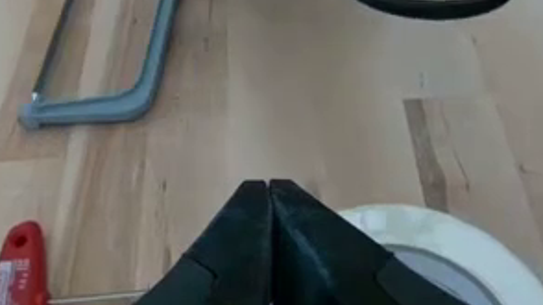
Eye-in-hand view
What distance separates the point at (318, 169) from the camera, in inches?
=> 11.6 inches
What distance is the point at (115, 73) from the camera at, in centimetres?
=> 33.9 centimetres
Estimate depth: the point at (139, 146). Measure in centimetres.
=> 31.1 centimetres
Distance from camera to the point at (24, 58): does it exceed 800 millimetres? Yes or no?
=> No
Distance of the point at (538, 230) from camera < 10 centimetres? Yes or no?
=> No
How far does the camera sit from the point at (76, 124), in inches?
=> 12.7 inches
